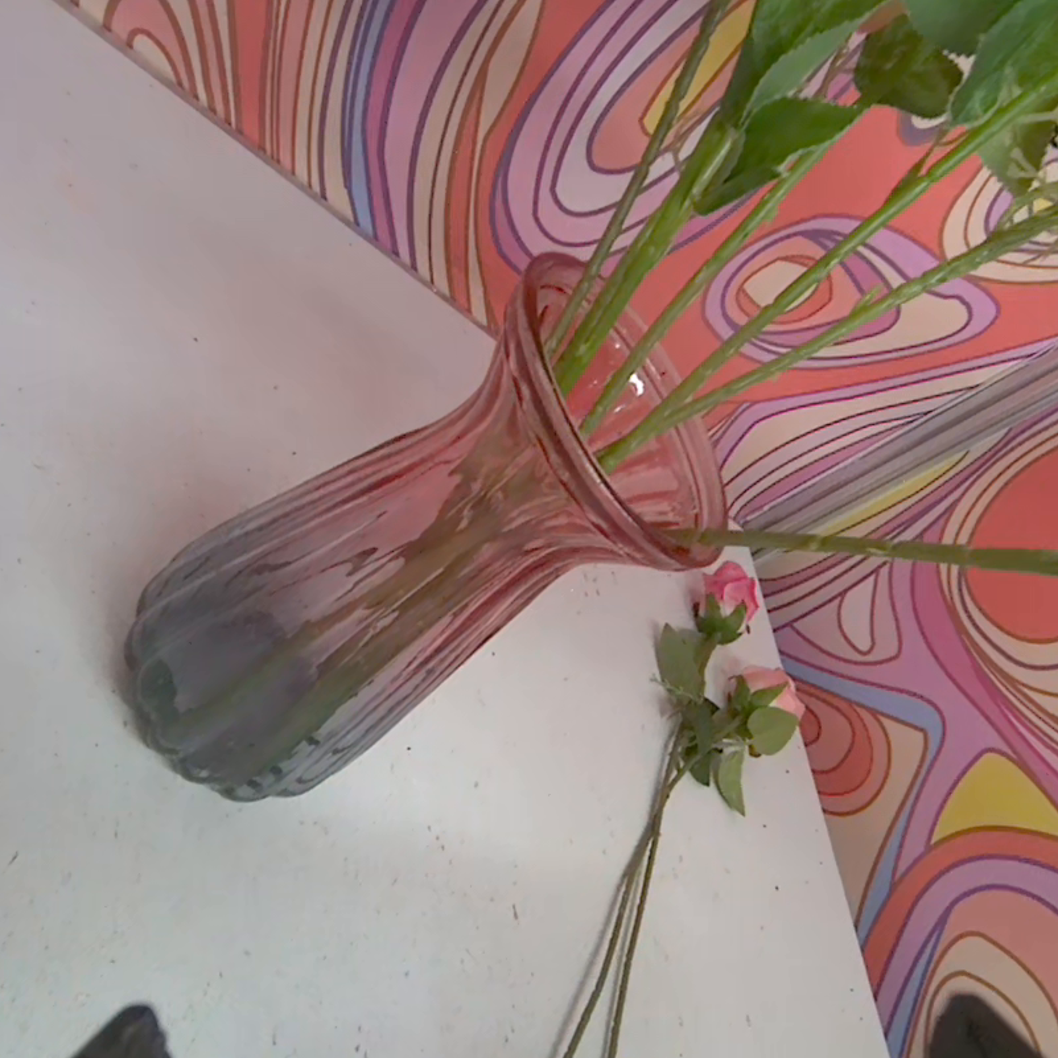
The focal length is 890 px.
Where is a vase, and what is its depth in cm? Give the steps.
Pixel: (334, 597)
Endpoints: (181, 773), (667, 374)
Span in the image = √((667 - 181)² + (773 - 374)²) = 629 px
Actual span ≈ 22.1 cm
Depth = focal length · actual span / span in the image = 890 · 22.1 / 629 = 31.3 cm
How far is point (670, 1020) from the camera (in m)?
0.505
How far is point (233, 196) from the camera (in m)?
0.519
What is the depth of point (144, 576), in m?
0.365
